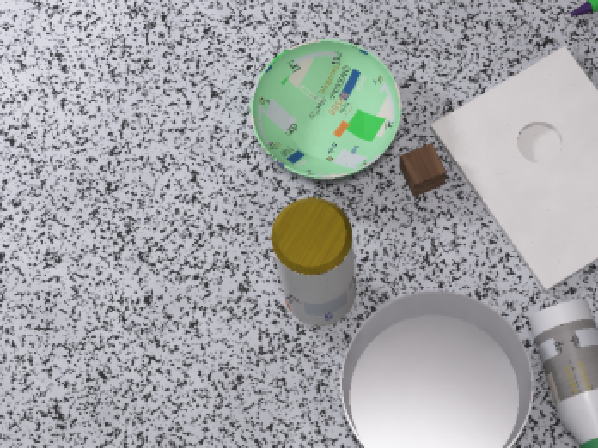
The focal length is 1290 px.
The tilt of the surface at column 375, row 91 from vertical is 46°.
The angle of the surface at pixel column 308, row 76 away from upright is 50°.
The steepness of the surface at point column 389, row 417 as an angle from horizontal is 0°.
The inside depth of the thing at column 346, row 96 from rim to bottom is 30 millimeters.
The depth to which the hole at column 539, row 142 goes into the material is 7 millimeters.
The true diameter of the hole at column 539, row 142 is 35 millimeters.
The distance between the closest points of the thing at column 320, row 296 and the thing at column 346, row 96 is 52 millimeters.
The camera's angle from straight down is 20°.
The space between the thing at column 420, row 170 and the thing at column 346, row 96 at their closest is 11 millimeters.
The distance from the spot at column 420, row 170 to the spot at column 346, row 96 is 93 millimeters.
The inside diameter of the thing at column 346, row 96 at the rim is 110 millimeters.
